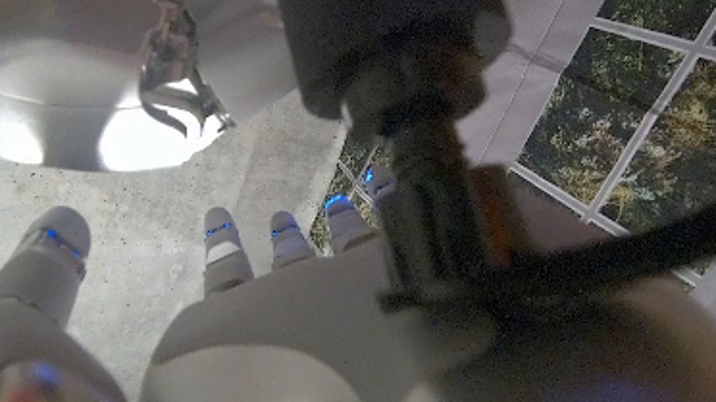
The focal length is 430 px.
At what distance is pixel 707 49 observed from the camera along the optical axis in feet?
1.74

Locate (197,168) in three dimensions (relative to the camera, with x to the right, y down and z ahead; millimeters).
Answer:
(-328, -61, 829)

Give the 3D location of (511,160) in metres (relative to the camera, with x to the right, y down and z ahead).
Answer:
(0.217, -0.059, 0.685)

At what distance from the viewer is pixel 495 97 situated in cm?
71.1

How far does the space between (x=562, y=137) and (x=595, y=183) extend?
7.0 cm

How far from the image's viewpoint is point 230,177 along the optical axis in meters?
0.88

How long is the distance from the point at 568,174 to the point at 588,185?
0.03m

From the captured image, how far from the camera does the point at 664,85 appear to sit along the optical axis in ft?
1.82

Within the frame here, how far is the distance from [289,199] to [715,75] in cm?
73.0

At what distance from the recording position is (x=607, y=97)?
597mm

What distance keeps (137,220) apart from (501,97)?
2.284 ft

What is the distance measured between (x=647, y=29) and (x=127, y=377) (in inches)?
47.06

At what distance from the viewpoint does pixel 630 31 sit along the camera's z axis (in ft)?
1.91

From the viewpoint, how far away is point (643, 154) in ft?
1.86

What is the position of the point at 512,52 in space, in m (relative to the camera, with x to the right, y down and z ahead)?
(0.228, -0.211, 0.693)

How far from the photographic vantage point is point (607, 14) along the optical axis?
0.60 m

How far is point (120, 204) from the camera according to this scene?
0.78 m
